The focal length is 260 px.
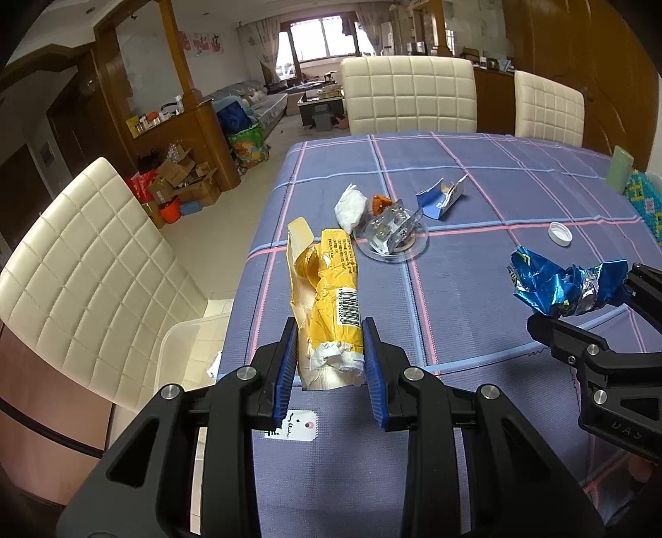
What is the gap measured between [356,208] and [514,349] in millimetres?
231

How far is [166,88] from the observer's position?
1.523m

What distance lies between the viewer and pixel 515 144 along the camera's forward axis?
0.461m

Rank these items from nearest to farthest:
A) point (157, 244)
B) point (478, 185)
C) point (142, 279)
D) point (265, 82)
point (478, 185) < point (142, 279) < point (157, 244) < point (265, 82)

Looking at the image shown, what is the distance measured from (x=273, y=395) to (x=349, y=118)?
723 mm

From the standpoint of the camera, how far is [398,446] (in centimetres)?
14.8

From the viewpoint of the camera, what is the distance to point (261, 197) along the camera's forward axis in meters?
1.976

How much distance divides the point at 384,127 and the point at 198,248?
1.533 meters

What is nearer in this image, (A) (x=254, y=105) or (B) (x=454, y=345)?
(B) (x=454, y=345)

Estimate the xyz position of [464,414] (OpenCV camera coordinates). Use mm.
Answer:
(41, 46, 61)

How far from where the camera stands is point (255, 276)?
11.46 inches

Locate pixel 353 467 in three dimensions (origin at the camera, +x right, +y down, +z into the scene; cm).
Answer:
(1.7, 14.6, 14.3)

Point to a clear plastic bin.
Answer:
[186,352]

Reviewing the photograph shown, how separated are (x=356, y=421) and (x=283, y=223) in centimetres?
26.7

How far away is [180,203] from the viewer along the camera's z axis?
6.581 ft

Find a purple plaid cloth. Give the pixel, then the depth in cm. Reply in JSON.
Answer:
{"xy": [475, 323], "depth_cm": 20.4}

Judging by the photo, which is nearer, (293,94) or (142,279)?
(142,279)

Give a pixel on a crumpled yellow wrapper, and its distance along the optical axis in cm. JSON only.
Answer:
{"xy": [331, 289], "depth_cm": 12.3}

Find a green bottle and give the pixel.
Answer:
(620, 169)

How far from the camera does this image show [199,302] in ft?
2.103

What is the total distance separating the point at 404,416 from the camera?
0.063m
